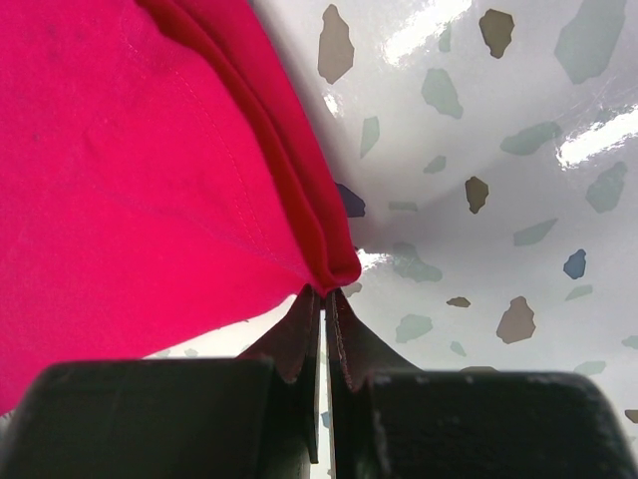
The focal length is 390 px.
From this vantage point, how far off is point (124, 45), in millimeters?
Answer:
145 mm
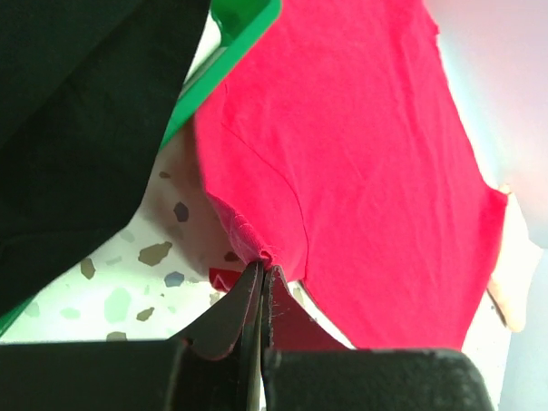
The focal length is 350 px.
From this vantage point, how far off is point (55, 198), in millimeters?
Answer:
166 mm
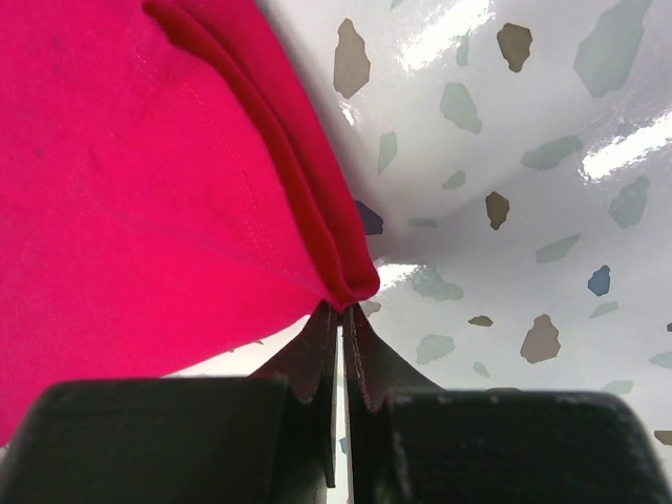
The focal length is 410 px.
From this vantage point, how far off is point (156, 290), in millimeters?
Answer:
202 mm
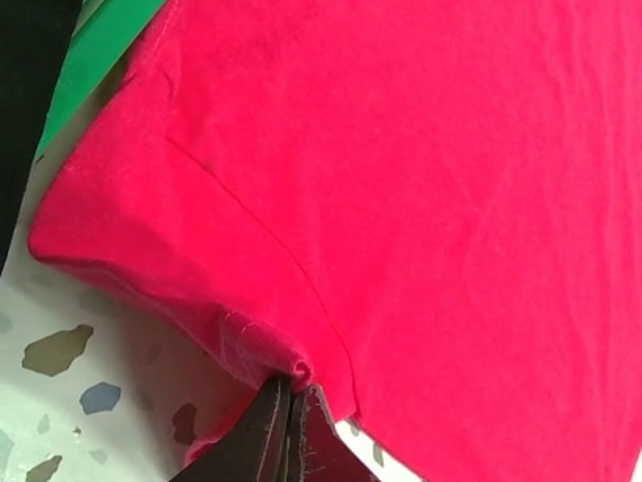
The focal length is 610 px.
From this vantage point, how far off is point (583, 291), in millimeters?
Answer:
494 mm
